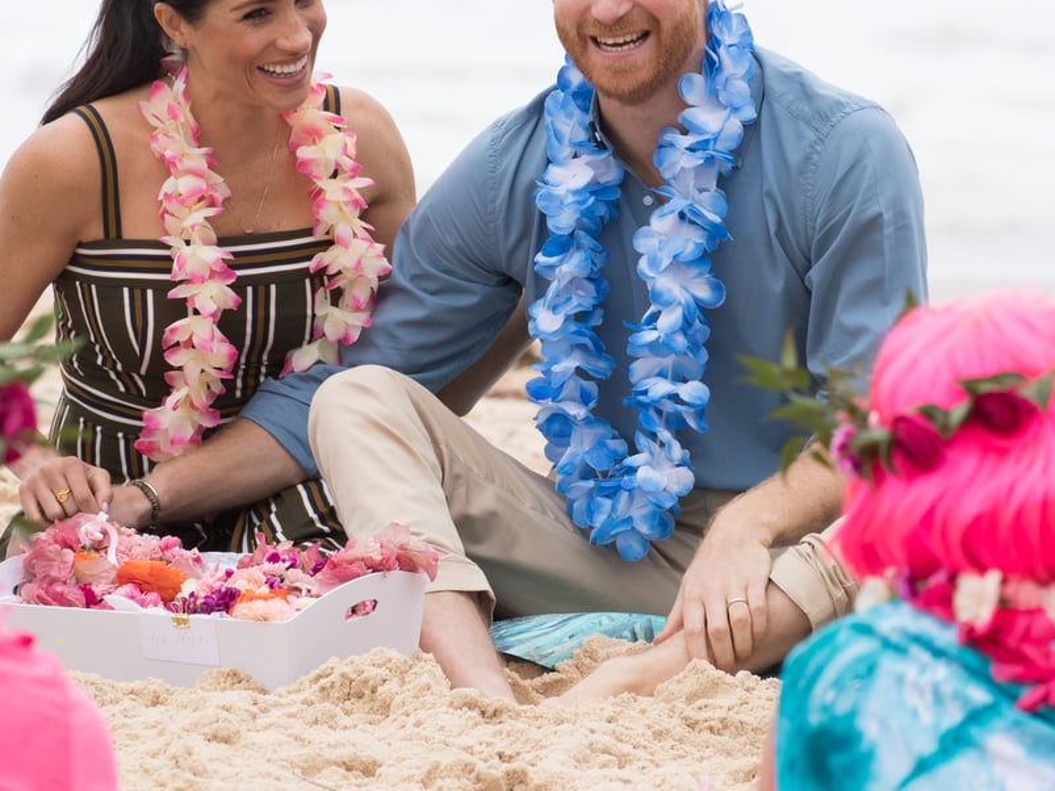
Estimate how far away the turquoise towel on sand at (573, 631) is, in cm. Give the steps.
Edges: (491, 635), (662, 628)
True size ≈ 36.8 cm
Size in pixels = √((662 − 491)² + (635 − 628)²) = 171 px
Focal length ≈ 3410 px
Distance from the camera = focal length × true size / size in pixels = 3410 × 36.8 / 171 = 733.8 cm
